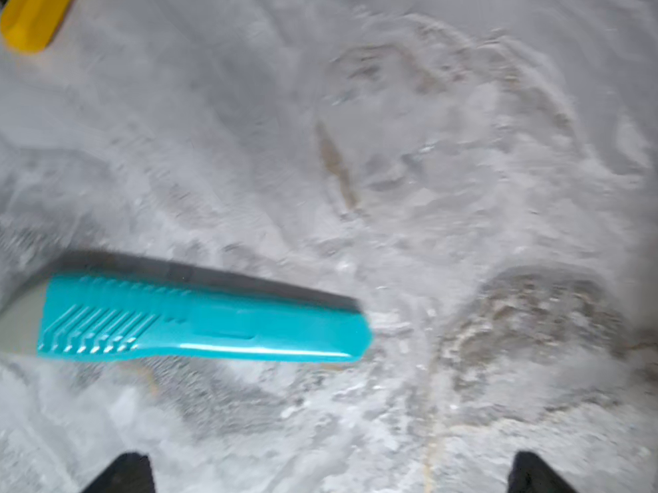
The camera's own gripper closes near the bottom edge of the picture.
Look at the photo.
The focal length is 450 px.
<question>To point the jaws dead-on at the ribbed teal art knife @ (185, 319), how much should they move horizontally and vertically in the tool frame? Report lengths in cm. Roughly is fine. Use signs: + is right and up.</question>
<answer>[-6, -3]</answer>
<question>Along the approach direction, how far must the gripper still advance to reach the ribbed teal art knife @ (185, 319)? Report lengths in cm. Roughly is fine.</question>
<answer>9</answer>
